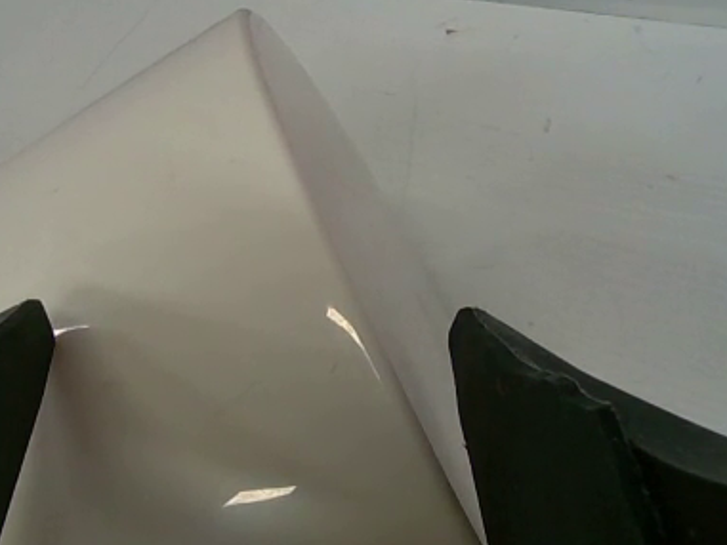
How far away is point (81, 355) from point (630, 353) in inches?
10.98

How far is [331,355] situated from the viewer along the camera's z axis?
13.2 centimetres

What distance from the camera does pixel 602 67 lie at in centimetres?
39.6

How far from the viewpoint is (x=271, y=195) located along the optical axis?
14.5 centimetres

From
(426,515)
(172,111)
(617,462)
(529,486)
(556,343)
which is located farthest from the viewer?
(556,343)

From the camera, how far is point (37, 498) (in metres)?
0.140

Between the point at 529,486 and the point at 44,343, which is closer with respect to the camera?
the point at 529,486

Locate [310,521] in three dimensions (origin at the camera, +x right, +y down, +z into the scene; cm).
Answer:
(-1.0, 4.3, 13.2)

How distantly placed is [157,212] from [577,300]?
26.5 centimetres

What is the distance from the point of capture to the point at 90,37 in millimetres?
511

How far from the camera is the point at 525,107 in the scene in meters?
0.402

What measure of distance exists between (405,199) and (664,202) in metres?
0.126

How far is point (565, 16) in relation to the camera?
1.347ft

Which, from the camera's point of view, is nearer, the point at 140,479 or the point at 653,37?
the point at 140,479

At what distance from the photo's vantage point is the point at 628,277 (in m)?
0.366

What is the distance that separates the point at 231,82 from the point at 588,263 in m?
0.253

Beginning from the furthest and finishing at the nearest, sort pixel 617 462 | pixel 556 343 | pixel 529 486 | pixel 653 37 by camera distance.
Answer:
pixel 653 37
pixel 556 343
pixel 529 486
pixel 617 462

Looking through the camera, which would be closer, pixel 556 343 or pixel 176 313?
pixel 176 313

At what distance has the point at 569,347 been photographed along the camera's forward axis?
36.6 centimetres

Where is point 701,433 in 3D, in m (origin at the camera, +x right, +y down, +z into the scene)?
(0.040, 0.019, 0.093)

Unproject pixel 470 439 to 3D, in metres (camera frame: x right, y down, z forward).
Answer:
(0.019, 0.031, 0.142)

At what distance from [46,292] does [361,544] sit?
0.080 meters
